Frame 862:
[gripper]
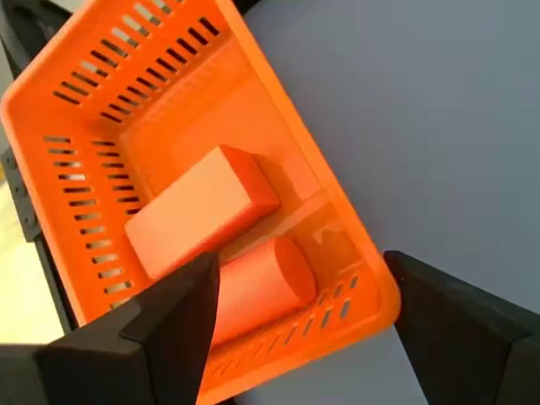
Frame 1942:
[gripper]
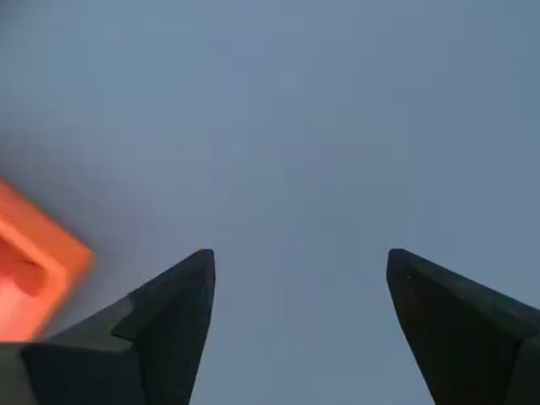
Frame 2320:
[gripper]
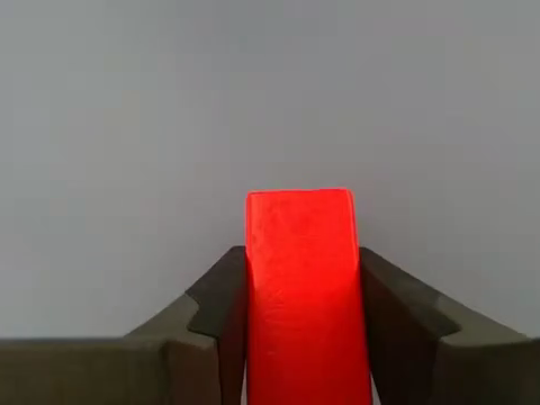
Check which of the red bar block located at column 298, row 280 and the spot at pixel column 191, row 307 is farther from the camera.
the red bar block located at column 298, row 280
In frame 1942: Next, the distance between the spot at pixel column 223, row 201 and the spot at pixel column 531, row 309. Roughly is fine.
16 cm
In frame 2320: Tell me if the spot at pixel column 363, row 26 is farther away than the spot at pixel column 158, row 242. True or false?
true
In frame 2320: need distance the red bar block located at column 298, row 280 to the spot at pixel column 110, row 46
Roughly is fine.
14 cm
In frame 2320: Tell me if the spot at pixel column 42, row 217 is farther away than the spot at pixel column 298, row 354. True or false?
true
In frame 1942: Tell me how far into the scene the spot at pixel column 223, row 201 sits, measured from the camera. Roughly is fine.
20 cm
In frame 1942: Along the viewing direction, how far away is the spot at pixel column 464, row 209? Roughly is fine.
20 cm
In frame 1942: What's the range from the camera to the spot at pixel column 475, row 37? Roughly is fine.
19 cm
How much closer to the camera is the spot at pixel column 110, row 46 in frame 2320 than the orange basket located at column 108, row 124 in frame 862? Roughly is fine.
3 cm
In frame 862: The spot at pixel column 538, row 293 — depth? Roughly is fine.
13 cm
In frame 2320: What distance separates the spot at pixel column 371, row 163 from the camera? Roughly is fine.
14 cm
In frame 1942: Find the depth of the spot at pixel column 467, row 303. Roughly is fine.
7 cm
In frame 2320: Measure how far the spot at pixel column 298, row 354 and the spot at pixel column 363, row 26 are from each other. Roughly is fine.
14 cm
